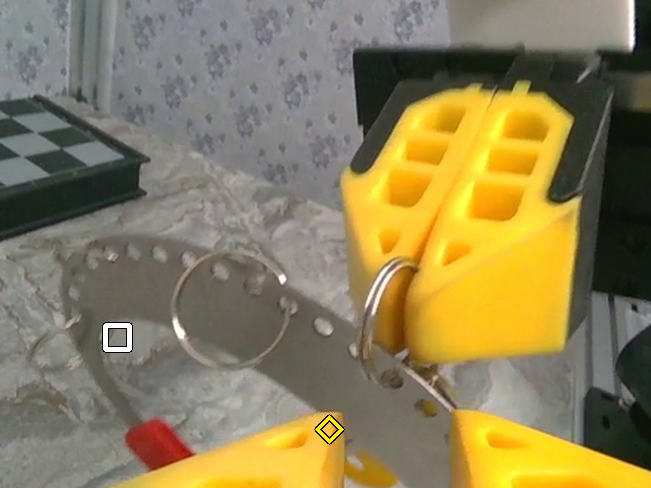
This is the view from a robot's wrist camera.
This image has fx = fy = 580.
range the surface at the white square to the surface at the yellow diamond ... 16.0 inches
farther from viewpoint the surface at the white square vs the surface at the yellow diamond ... The surface at the white square
